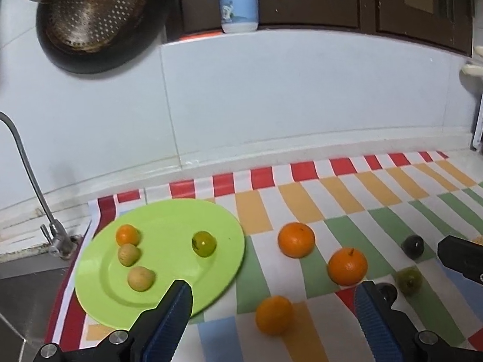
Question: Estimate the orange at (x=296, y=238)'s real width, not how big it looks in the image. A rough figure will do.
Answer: 4cm.

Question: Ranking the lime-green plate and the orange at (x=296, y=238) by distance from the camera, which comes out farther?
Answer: The lime-green plate.

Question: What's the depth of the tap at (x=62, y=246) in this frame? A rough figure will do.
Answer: 32cm.

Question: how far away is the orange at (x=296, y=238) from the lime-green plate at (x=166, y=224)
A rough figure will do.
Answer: 19cm.

